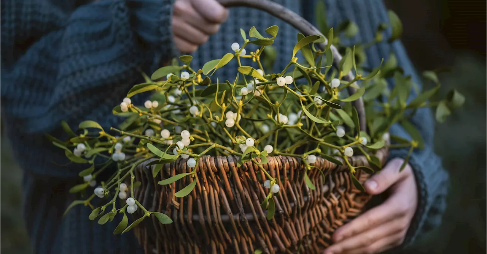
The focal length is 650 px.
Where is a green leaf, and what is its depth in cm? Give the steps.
Location: (423, 97)
Endpoints: (408, 108), (439, 86)
Size in the image = sqrt((439 - 408)^2 + (108 - 86)^2) = 38 px
True size ≈ 5.0 cm
Depth = focal length * true size / size in the image = 650 * 5.0 / 38 = 85.5 cm
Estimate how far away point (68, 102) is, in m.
0.91
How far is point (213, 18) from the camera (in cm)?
83.1
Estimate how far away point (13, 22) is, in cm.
95.9
